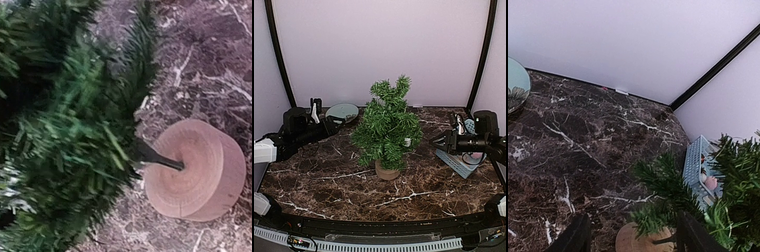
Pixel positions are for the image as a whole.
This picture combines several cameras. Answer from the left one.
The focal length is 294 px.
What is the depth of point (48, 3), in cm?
14.7
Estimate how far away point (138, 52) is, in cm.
24.2
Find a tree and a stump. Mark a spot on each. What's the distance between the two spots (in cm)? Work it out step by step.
Tree: pixel (15, 93), depth ≈ 14.7 cm
Stump: pixel (198, 170), depth ≈ 28.7 cm
Gap across the image ≈ 14.1 cm
Depth gap = 28.7 - 14.7 = 14.0 cm
Total distance = √(gap across the image² + depth gap²) = √(14.1² + 14.0²) = 19.9 cm
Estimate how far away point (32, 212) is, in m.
0.142
